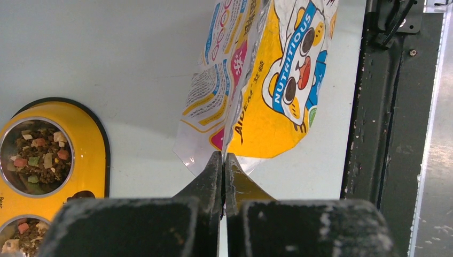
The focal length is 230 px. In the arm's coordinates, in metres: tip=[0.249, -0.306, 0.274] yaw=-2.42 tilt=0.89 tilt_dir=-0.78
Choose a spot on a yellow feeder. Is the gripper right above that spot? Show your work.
Yellow feeder: at (35, 199)
Spot straight below the gripper: (238, 138)
Offset right in the image ≈ -0.348 m
Offset up in the image ≈ -0.102 m
Image right, in the arm's axes = (cos(yaw), sin(yaw)) = (cos(-2.42), sin(-2.42)) = (-0.751, -0.661)
Image up, in the arm's axes = (-sin(yaw), cos(yaw)) = (0.661, -0.751)
Move = offset right × image right + offset up × image up = -0.348 × (-0.751, -0.661) + (-0.102) × (0.661, -0.751) = (0.194, 0.307) m
New position = tip + move = (0.249, -0.306) + (0.194, 0.307) = (0.443, 0.001) m
Length of the move = √(0.194² + 0.307²) = 0.363 m
Lined up (within 0.02 m)? 0.363 ≥ 0.02, so no
